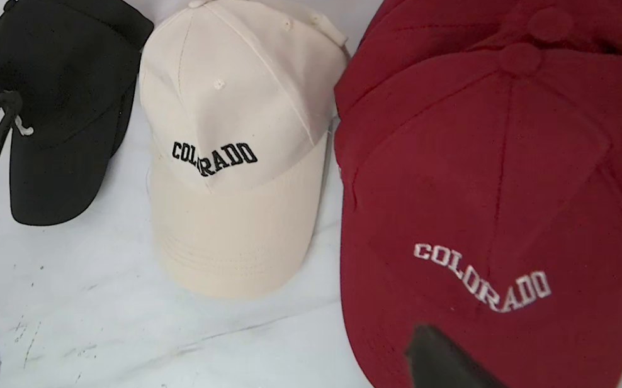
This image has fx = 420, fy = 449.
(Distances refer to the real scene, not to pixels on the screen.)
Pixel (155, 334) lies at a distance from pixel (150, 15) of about 315 millimeters.
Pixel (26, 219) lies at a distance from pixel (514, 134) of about 448 millimeters.
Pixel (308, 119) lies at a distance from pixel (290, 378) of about 194 millimeters.
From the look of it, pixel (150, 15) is 434 millimeters from the camera.
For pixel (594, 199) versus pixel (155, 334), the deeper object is pixel (155, 334).
